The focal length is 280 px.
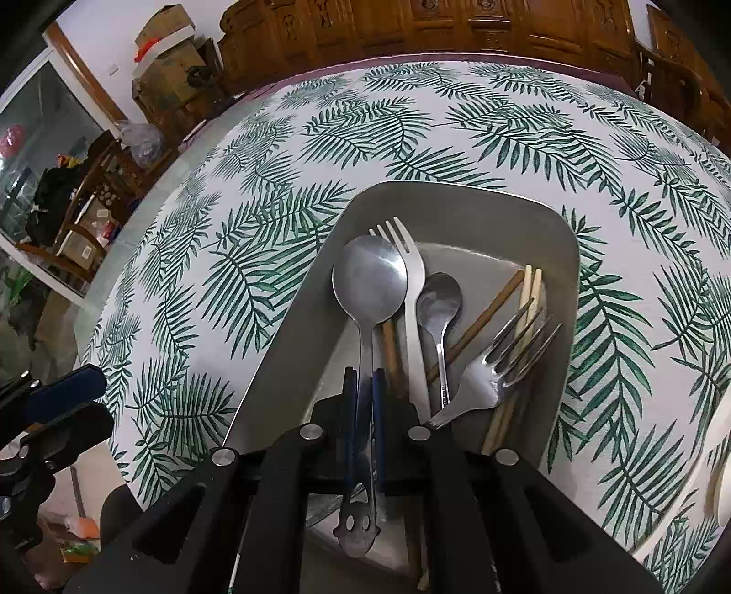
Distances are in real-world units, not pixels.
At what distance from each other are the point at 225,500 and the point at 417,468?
5.2cm

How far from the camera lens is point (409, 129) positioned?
0.870ft

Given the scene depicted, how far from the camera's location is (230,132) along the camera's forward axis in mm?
490

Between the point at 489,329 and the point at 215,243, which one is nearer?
the point at 489,329

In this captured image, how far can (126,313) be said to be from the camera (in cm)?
29.9

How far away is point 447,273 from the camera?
170mm

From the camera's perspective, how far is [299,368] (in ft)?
0.475

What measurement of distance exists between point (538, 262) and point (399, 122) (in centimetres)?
24.5

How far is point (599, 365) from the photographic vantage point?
0.116 metres

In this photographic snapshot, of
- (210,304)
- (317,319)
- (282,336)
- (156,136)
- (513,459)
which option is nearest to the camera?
(513,459)

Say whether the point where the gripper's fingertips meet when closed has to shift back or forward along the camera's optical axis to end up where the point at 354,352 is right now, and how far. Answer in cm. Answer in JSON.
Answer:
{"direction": "forward", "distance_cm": 3.9}

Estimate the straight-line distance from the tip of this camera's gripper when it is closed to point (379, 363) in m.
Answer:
0.024

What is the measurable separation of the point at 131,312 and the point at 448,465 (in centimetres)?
41.4

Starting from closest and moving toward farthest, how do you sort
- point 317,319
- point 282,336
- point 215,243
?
point 282,336 < point 317,319 < point 215,243

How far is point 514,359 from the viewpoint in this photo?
0.414 feet

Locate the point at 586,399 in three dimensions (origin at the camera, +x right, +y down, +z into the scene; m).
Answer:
(0.122, 0.050, 0.112)

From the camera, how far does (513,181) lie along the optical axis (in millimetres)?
191

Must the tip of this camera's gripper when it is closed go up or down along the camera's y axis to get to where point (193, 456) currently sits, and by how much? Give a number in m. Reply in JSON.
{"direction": "down", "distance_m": 0.080}

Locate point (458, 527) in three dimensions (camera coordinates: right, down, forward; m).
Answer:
(0.020, 0.047, 0.044)

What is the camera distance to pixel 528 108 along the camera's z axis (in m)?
0.236

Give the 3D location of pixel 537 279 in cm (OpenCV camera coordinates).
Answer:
(10.4, -1.7, 14.5)

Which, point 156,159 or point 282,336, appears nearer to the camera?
point 282,336

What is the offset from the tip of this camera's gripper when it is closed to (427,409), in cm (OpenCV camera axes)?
(3.1, 1.4, 0.4)

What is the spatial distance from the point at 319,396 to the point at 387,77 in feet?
1.714

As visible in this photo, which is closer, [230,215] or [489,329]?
[489,329]

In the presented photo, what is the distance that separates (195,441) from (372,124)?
1.249 ft

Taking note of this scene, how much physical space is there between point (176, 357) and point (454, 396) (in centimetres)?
23.9
